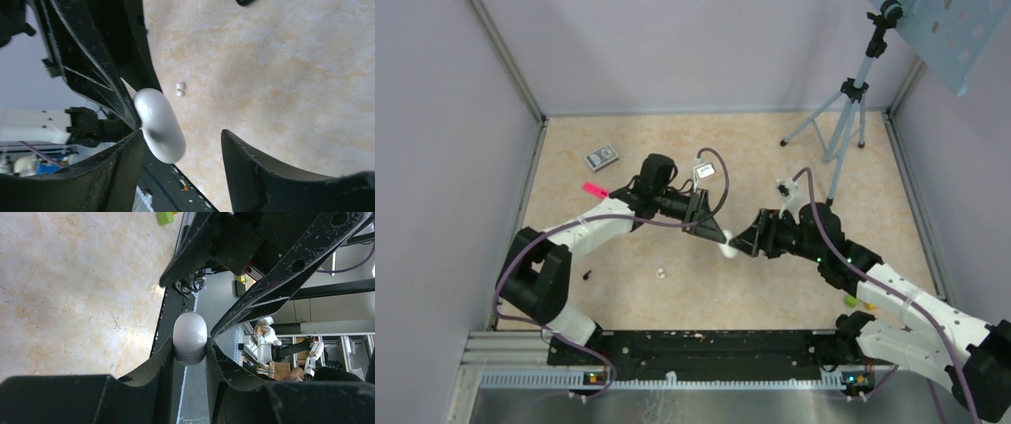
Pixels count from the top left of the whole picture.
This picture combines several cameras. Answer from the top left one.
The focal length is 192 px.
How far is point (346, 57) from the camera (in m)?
0.217
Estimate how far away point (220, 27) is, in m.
0.343
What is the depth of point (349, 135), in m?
0.209
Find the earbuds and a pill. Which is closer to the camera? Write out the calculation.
Earbuds: at (179, 92), depth ~ 39.1 cm
Pill: at (160, 124), depth ~ 14.4 cm
Depths: 14.4 < 39.1
Closer to the camera: pill
